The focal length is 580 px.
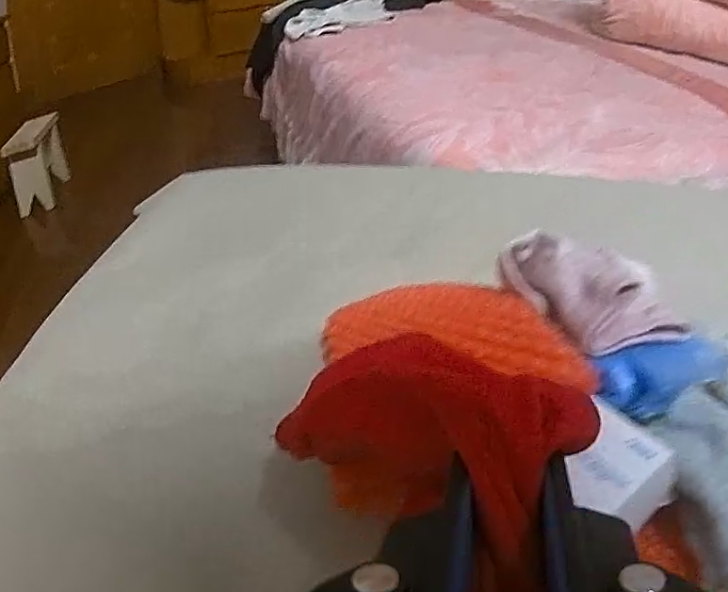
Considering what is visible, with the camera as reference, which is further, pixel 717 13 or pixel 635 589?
pixel 717 13

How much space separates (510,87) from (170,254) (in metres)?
0.675

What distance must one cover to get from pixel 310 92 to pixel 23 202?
4.197 ft

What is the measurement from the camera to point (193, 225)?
1.539 feet

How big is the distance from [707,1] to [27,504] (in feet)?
5.186

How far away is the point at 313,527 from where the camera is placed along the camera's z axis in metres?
0.233

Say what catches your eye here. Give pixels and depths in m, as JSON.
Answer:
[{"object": "pink bed", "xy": [599, 100], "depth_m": 0.854}, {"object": "red plastic bag", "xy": [439, 411], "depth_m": 0.120}, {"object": "grey table", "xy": [147, 392], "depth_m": 0.311}, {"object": "small stool", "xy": [39, 171], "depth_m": 1.784}]

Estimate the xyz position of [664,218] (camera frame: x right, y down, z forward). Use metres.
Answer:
(0.243, -0.068, 0.428)

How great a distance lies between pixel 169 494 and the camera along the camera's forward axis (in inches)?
9.99

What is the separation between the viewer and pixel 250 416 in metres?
0.290

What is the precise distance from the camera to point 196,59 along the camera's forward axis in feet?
9.865

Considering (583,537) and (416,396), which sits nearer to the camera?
(583,537)

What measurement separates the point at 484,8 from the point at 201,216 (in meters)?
1.593

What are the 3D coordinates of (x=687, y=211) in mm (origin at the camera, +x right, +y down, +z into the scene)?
(272, -77, 437)

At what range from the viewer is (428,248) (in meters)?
0.406

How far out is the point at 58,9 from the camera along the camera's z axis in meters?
2.938

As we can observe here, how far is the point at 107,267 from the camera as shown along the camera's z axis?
0.430m

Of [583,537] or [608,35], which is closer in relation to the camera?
[583,537]
